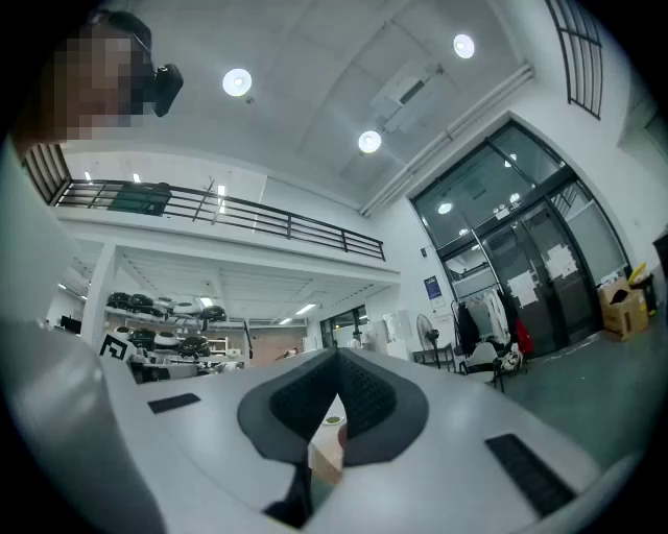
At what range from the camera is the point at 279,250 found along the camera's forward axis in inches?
98.80

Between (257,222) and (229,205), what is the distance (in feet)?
2.374

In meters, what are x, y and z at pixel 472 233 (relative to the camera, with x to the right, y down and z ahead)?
(3.081, -0.844, 2.895)

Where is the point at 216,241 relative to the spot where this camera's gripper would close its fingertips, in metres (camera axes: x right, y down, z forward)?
(-1.791, -0.478, 1.874)

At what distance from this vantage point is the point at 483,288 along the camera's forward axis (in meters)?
2.621

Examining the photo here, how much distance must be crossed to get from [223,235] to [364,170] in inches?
187.69

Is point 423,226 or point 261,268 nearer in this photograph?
point 261,268

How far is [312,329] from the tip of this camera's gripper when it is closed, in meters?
8.063

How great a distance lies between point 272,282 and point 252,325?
4.383 m

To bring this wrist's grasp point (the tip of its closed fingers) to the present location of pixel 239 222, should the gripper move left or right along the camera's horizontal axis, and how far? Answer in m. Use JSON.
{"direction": "left", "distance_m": 1.819}

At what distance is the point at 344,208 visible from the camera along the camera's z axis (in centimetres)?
484.7

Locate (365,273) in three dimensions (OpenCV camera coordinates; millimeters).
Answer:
(633, 87, 3466)

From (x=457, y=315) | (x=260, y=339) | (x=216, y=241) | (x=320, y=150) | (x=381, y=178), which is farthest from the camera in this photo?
(x=260, y=339)

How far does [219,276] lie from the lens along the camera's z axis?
278.2 cm

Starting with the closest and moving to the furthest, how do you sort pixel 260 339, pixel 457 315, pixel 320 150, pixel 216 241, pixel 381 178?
1. pixel 216 241
2. pixel 457 315
3. pixel 320 150
4. pixel 381 178
5. pixel 260 339

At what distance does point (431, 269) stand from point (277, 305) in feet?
15.423

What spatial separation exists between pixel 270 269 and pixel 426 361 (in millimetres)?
3884

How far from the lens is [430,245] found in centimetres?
356.8

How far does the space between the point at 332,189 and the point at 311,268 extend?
9.928 ft

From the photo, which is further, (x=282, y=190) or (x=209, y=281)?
(x=282, y=190)

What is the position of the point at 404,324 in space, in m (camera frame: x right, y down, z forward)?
(1.656, 1.363, 3.600)

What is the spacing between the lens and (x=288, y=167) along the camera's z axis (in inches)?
149.62

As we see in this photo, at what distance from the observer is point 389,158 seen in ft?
14.203

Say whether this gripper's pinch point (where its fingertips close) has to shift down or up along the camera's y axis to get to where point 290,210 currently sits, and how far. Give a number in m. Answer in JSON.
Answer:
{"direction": "up", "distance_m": 1.478}

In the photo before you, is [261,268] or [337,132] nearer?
[261,268]

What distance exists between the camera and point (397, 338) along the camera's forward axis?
139.33 inches

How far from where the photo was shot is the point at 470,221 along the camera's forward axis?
9.919 ft
